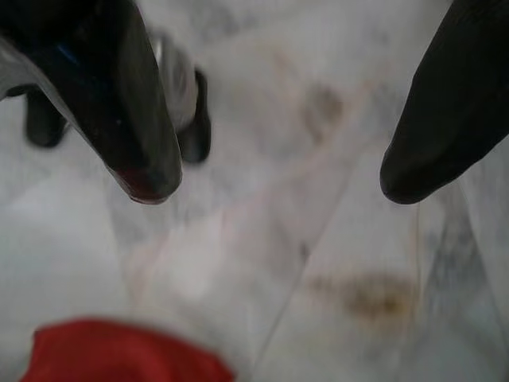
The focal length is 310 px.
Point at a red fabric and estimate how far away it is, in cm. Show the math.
Position in the image: (156, 356)
Endpoints: (33, 350), (201, 350)
Span in the image = 201 - 33 = 168 px
Physical span: about 31.3 cm
Distance = focal length * physical span / span in the image = 310 * 31.3 / 168 = 57.8 cm
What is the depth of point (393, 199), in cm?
9.8
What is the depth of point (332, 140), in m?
0.629
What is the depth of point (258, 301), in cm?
62.9
